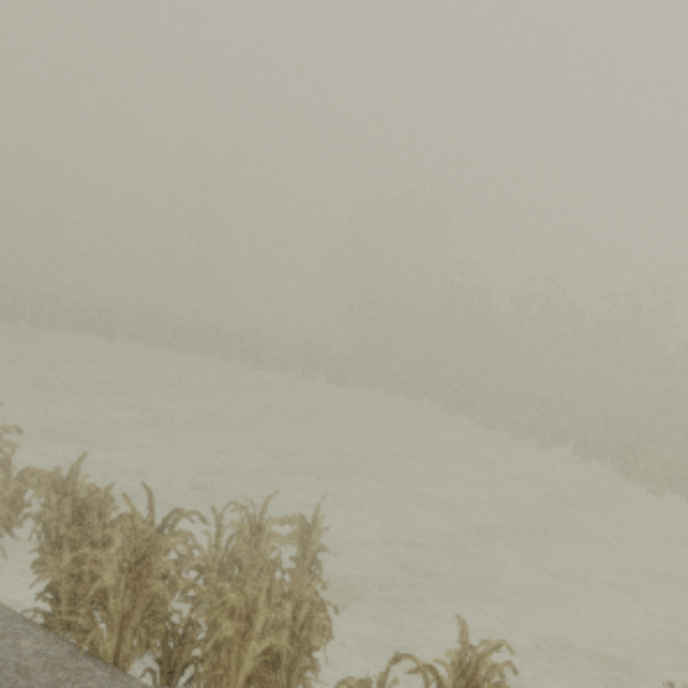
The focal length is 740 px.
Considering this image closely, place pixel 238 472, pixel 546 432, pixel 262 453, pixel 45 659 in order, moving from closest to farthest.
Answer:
pixel 45 659
pixel 238 472
pixel 262 453
pixel 546 432

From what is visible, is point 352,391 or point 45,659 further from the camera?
point 352,391

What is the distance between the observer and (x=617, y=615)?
1221 cm

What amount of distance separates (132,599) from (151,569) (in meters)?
0.38

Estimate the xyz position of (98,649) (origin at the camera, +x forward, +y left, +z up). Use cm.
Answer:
(742, 249, -316)

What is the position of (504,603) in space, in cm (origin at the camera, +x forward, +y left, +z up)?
(1209, -276, -448)

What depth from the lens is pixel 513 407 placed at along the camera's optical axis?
29114 mm

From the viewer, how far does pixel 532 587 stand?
42.7 feet

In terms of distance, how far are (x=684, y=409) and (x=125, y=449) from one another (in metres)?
22.8

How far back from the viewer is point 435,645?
10.2 m

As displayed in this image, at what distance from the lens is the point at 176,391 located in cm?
2988

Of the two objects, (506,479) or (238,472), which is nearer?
(238,472)

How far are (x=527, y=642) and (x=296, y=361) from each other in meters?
32.3

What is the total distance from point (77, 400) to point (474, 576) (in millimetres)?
16207

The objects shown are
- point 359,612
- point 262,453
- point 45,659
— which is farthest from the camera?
point 262,453

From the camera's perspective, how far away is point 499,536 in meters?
16.0

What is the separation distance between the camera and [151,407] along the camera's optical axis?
25.6 meters

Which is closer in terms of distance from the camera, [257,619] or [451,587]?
[257,619]

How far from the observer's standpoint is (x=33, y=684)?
6193mm

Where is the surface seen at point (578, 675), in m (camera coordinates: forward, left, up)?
(9.82, -3.31, -4.69)

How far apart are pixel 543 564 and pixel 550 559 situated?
0.43m
